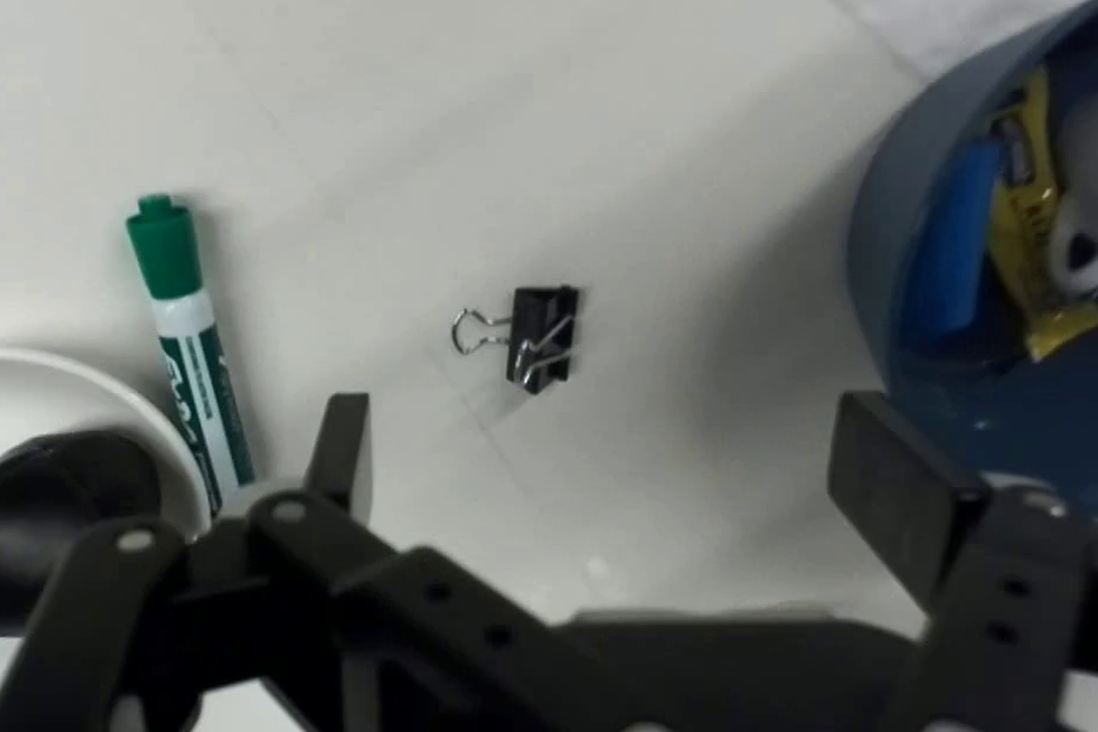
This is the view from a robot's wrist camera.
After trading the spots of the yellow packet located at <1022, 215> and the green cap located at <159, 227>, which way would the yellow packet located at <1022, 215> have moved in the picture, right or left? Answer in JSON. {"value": "left"}
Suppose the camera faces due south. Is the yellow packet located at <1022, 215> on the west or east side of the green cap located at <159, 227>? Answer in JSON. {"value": "west"}
